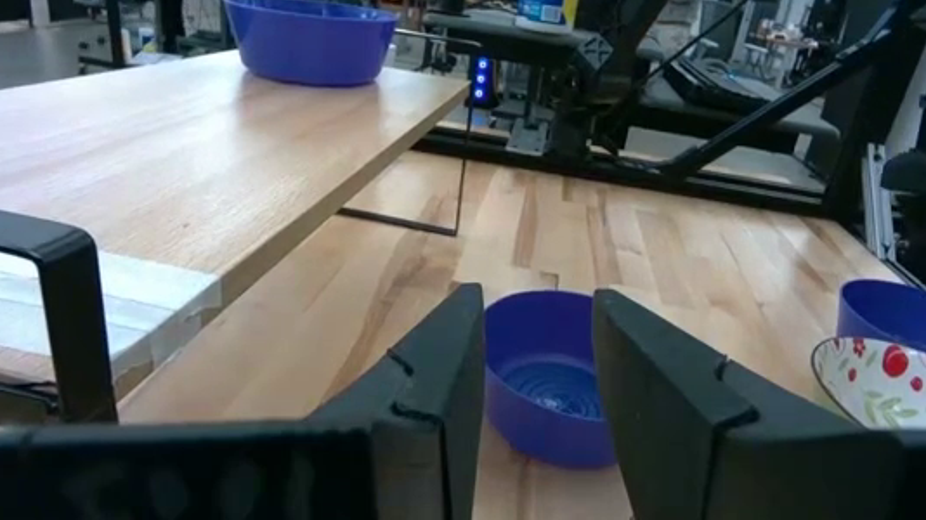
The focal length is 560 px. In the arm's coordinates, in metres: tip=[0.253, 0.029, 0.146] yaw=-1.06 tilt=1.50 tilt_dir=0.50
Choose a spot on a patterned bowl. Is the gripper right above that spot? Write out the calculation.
Patterned bowl: at (895, 387)
Going straight down, the gripper lands at: (517, 448)
Gap right in the image ≈ 0.247 m
Gap up in the image ≈ 0.168 m
Image right, in the arm's axes = (cos(yaw), sin(yaw)) = (cos(-1.06), sin(-1.06)) = (0.489, -0.872)
Image up, in the arm's axes = (-sin(yaw), cos(yaw)) = (0.872, 0.489)
Move = gap right × image right + gap up × image up = 0.247 × (0.489, -0.872) + 0.168 × (0.872, 0.489) = (0.267, -0.133) m
Goal = tip + move = (0.253, 0.029) + (0.267, -0.133) = (0.520, -0.104) m
Length of the move = √(0.267² + (-0.133)²) = 0.298 m
Lined up (within 0.02 m)? 0.298 ≥ 0.02, so no
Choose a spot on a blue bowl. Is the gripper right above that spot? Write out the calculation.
Blue bowl: at (313, 42)
Going straight down, the gripper lands at: (517, 448)
Gap right in the image ≈ -0.137 m
Gap up in the image ≈ 0.307 m
Image right, in the arm's axes = (cos(yaw), sin(yaw)) = (cos(-1.06), sin(-1.06)) = (0.489, -0.872)
Image up, in the arm's axes = (-sin(yaw), cos(yaw)) = (0.872, 0.489)
Move = gap right × image right + gap up × image up = -0.137 × (0.489, -0.872) + 0.307 × (0.872, 0.489) = (0.201, 0.270) m
Goal = tip + move = (0.253, 0.029) + (0.201, 0.270) = (0.454, 0.299) m
Length of the move = √(0.201² + 0.270²) = 0.337 m
Lined up (within 0.02 m)? 0.337 ≥ 0.02, so no
